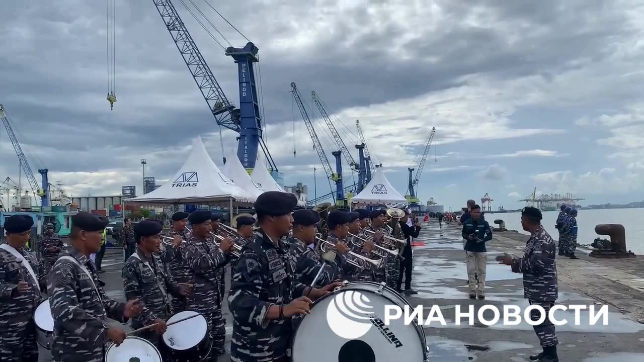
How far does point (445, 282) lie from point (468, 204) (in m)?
2.66

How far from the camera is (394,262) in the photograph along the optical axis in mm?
11625

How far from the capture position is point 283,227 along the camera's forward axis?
374 cm

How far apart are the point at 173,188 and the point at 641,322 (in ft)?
45.4

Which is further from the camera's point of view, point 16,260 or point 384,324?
point 16,260

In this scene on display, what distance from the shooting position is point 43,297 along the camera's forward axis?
6062mm

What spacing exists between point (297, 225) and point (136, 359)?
78.7 inches

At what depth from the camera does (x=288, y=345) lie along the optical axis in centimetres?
379

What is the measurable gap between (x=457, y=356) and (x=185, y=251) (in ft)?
13.2

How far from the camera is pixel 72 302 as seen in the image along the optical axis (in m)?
3.91

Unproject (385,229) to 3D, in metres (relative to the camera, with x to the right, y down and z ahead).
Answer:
(1.48, 1.13, 11.96)

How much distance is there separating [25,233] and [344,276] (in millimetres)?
3918

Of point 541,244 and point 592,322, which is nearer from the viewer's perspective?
point 541,244

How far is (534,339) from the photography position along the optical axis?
26.1 ft

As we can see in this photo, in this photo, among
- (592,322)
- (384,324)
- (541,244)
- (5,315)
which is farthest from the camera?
(592,322)

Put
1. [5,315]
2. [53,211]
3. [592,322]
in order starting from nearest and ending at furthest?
1. [5,315]
2. [592,322]
3. [53,211]

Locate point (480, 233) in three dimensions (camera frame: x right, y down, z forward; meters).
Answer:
(3.39, 1.11, 11.02)

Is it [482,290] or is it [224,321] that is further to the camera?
[482,290]

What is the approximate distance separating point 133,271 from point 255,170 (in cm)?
1990

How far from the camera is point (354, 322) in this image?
3.66 m

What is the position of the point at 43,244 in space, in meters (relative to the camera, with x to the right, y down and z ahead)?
(-7.33, 1.67, 13.52)

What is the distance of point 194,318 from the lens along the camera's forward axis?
230 inches

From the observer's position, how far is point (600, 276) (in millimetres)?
14109
